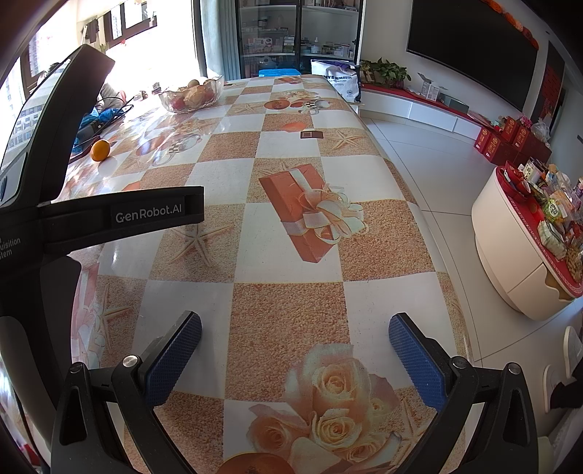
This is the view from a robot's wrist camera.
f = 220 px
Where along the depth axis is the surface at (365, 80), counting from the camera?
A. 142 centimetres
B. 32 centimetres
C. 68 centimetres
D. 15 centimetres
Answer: A.
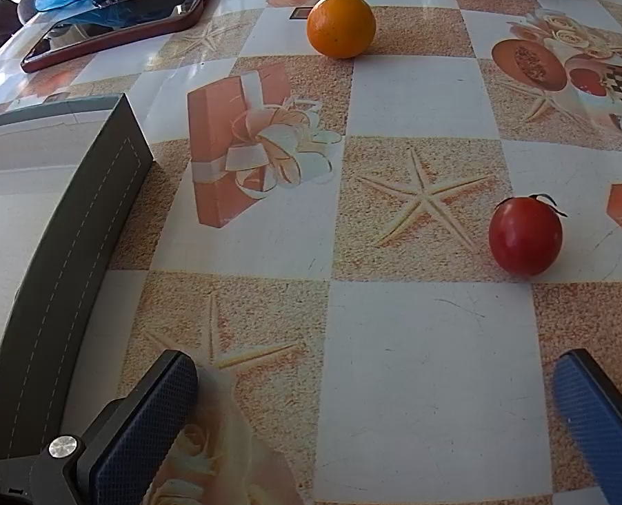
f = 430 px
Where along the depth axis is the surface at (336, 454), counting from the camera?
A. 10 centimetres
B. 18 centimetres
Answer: A.
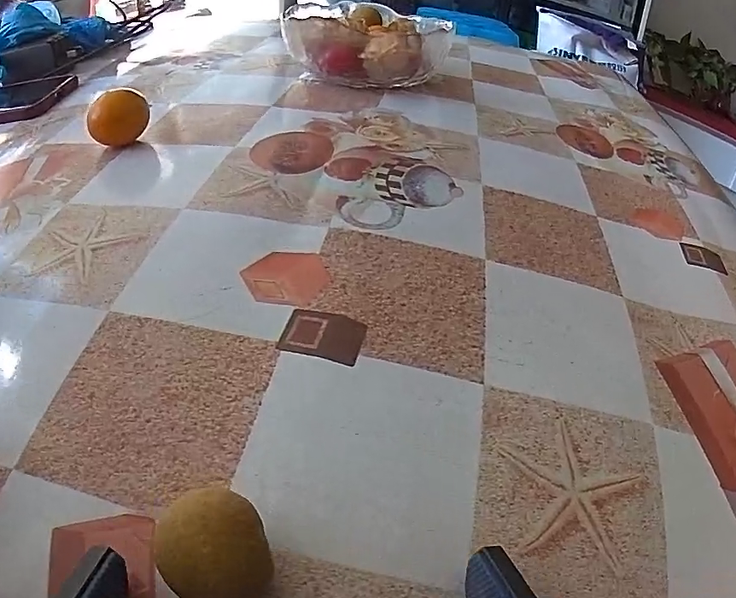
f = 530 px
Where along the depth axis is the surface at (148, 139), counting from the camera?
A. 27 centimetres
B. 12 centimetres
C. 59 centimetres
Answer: A.
